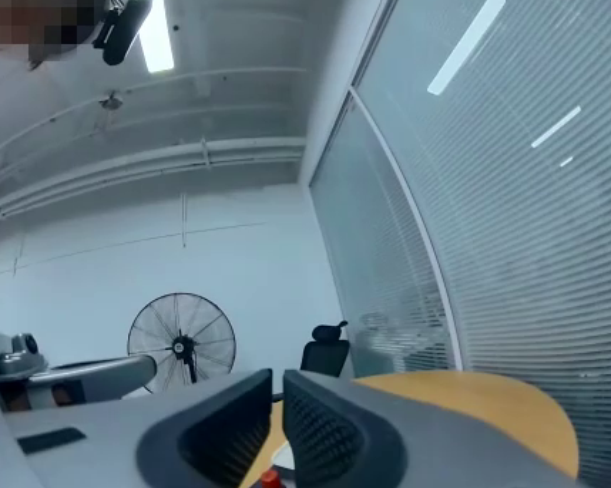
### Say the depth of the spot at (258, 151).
Approximately 2.08 m.

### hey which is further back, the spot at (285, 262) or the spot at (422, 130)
The spot at (285, 262) is farther.

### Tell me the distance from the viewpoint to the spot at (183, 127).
It's 2.25 m away.

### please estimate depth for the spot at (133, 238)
Somewhere near 1.86 m.

